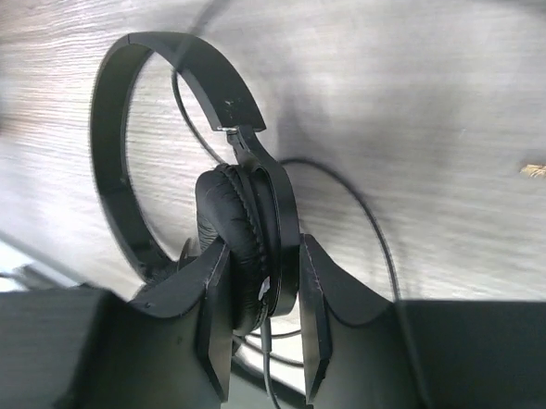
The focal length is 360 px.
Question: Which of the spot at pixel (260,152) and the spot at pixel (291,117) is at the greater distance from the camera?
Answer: spot at pixel (291,117)

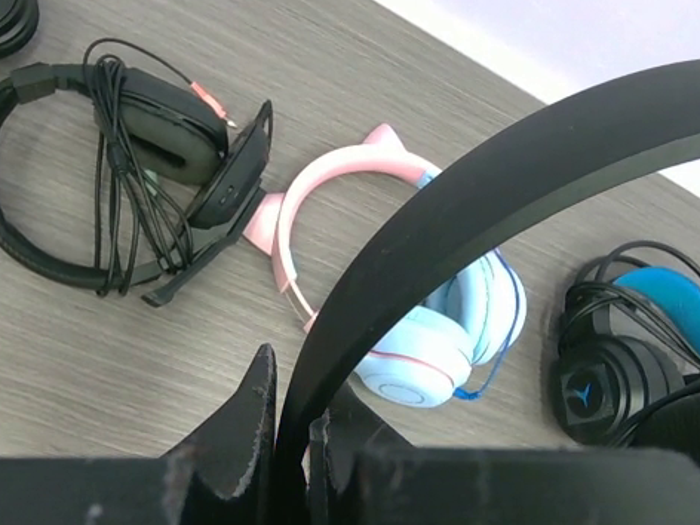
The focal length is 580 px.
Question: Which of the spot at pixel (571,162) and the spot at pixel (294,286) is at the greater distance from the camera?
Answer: spot at pixel (294,286)

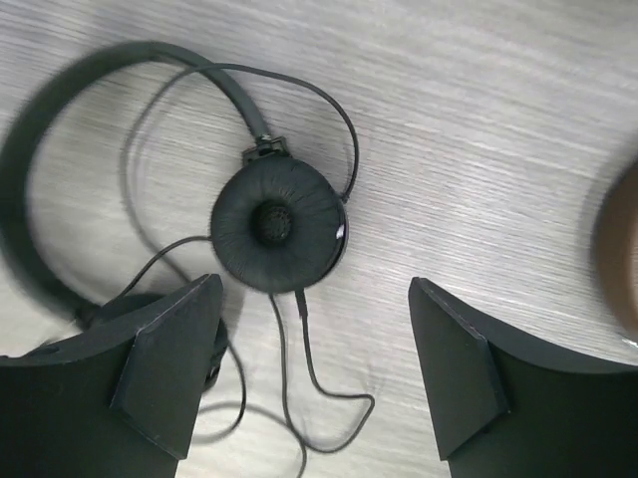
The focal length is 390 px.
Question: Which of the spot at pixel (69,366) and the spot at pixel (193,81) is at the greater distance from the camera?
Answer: spot at pixel (193,81)

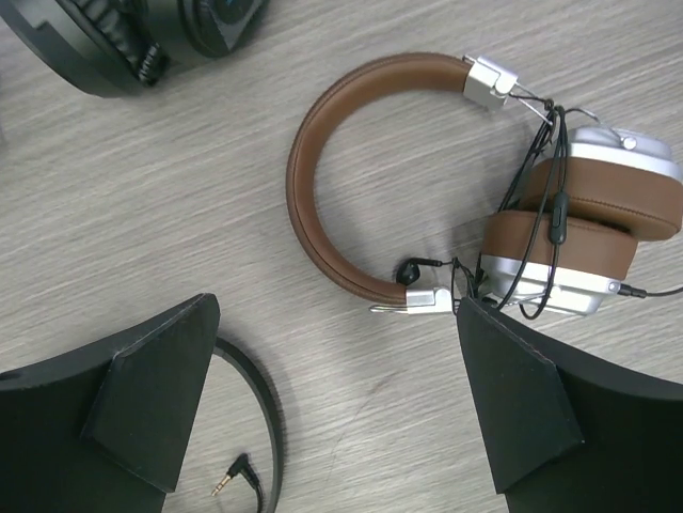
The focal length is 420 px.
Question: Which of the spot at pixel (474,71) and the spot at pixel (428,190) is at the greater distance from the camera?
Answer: spot at pixel (428,190)

